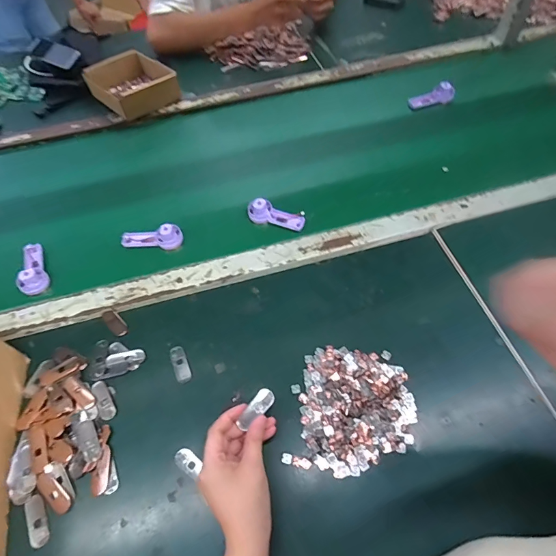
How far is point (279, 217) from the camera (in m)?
0.610
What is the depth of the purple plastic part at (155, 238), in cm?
60.5
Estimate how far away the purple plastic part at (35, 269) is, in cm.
58.3
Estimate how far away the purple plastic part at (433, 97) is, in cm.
80.2
